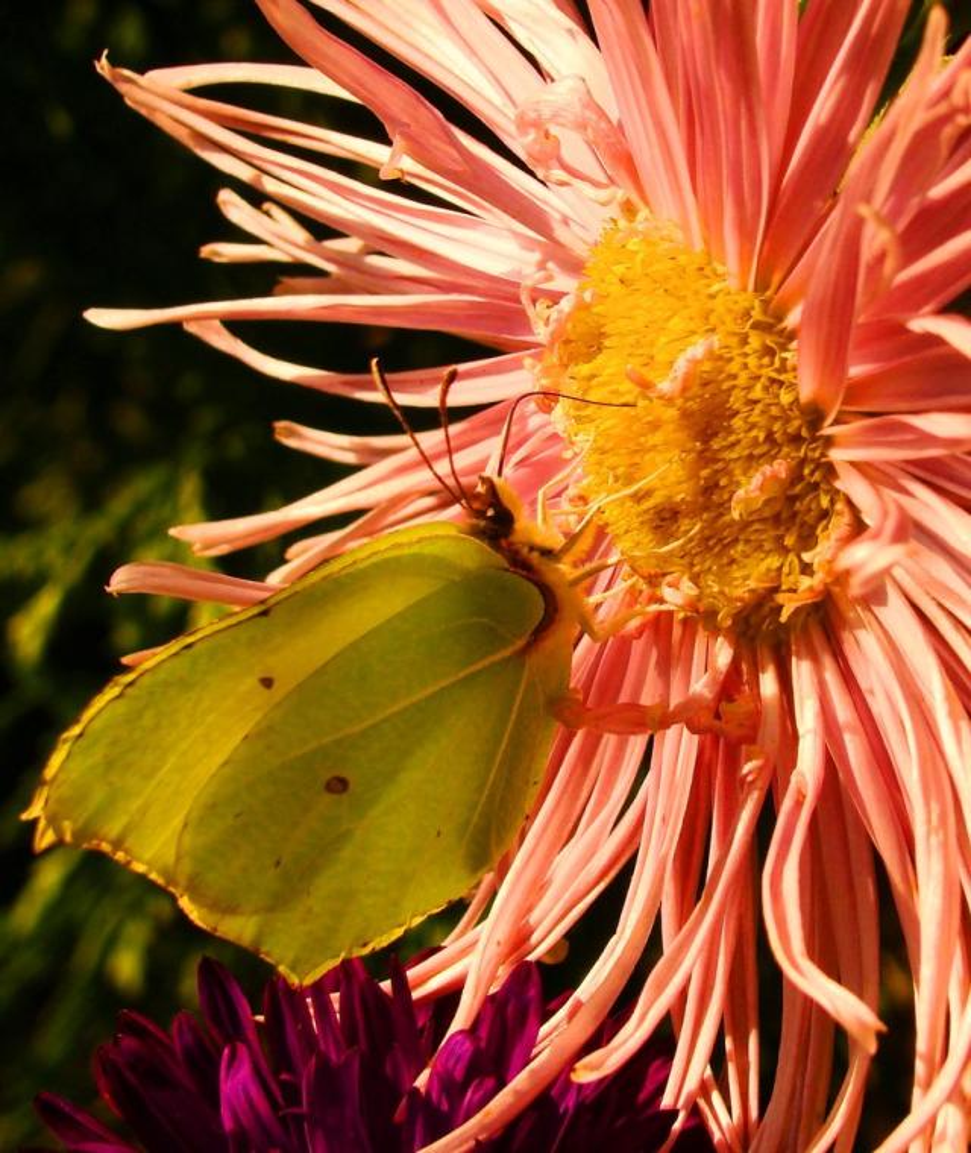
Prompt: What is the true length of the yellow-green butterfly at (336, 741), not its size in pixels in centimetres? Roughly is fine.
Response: I'd put the yellow-green butterfly at (336, 741) at 3 cm.

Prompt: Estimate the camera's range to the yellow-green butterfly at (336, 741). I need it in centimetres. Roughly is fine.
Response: 14 cm from the camera.

